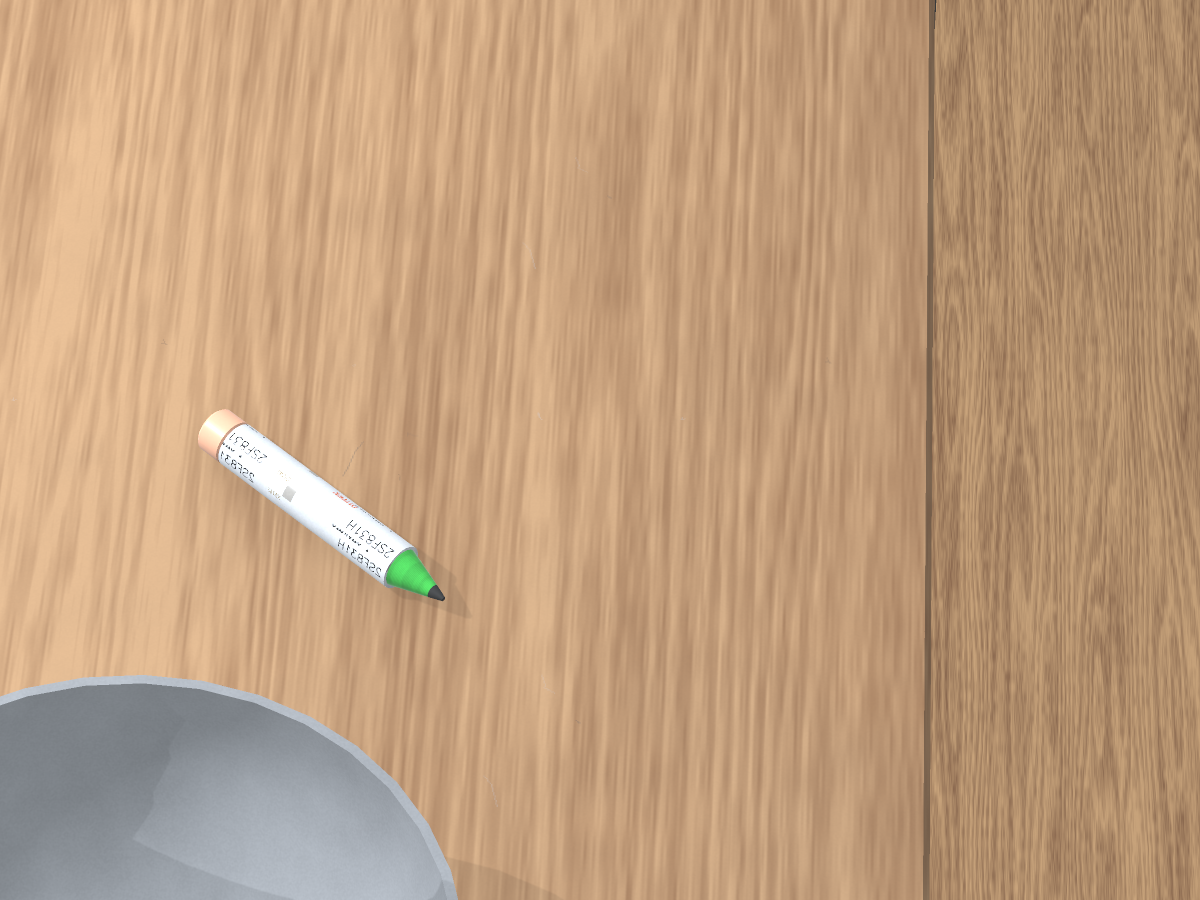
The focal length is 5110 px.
Tell me how far into the scene the marker at (315, 504) sits, measured from the camera.
1: 2.4 metres
2: 1.6 metres
2: 1.6 metres
Tell me how far into the scene the point at (654, 325) sits, measured from the camera.
1: 1.6 metres
2: 0.8 metres
1: 1.6 metres
Tell me how far into the scene the point at (991, 340) sits, measured from the camera.
1: 7.3 metres
2: 1.6 metres
3: 4.4 metres
4: 2.6 metres
4: 2.6 metres
